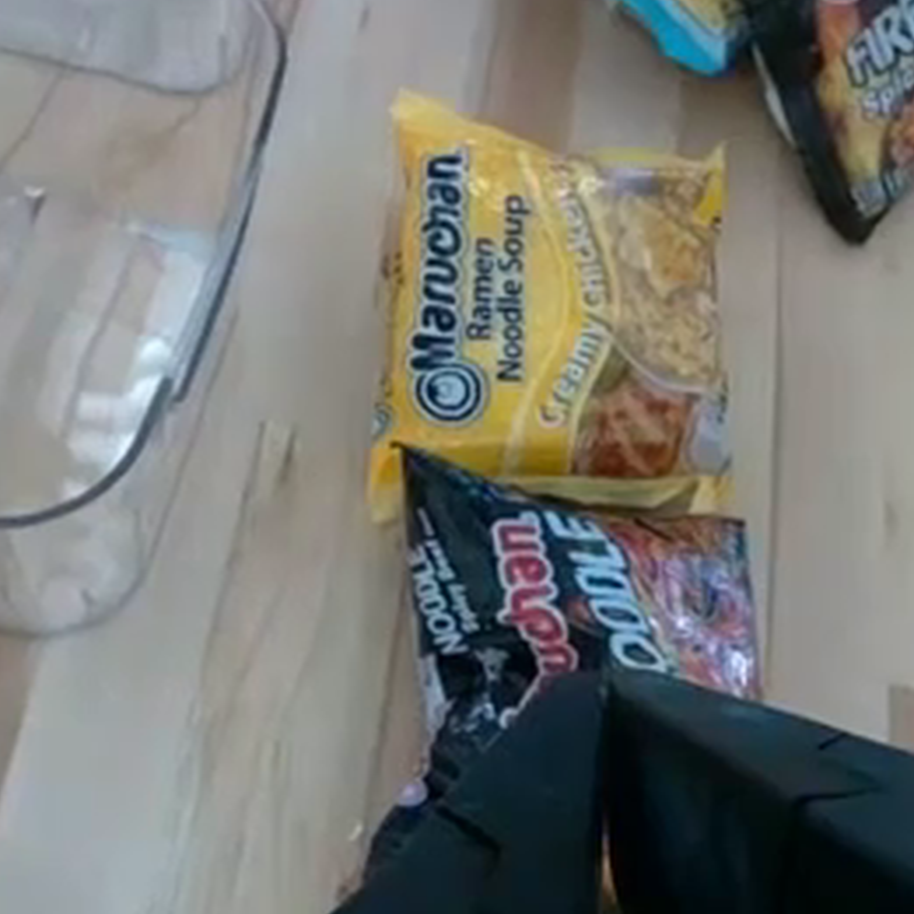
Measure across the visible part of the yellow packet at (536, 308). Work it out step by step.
True size ≈ 10.7 cm
Edges: (386, 308), (716, 308)
Size in the image = 716 − 386 = 330 px
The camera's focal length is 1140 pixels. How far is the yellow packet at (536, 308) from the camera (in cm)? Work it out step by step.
Distance = focal length × true size ÷ size in the image = 1140 × 10.7 ÷ 330 = 37.0 cm
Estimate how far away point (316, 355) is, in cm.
38.1
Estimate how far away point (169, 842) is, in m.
0.311
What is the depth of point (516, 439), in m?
0.350
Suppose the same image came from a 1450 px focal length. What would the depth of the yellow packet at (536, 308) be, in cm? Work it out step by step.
Distance = focal length × true size ÷ size in the image = 1450 × 10.7 ÷ 330 = 47.0 cm
